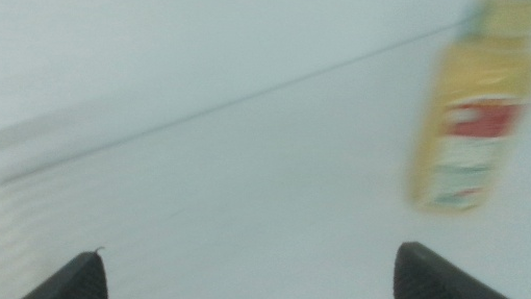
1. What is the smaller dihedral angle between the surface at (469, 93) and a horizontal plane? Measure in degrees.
approximately 72°
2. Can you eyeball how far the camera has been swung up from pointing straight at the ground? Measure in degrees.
approximately 43°
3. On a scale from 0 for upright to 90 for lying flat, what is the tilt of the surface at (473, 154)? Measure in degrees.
approximately 1°
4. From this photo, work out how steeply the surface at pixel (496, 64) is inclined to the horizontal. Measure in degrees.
approximately 50°
